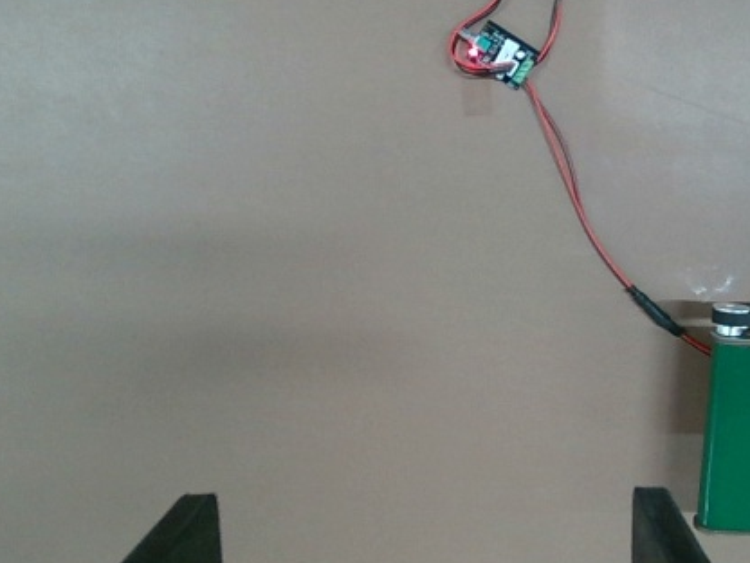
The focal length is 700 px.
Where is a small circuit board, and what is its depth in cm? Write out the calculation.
Pixel: (494, 44)
Opposite edges: (475, 38), (528, 71)
Size in the image = sqrt((528 - 475)**2 + (71 - 38)**2) = 62 px
Actual size ~ 5.0 cm
Depth = focal length * actual size / size in the image = 700 * 5.0 / 62 = 56.5 cm
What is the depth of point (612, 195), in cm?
57.8
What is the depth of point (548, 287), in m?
0.59
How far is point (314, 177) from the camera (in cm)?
57.4
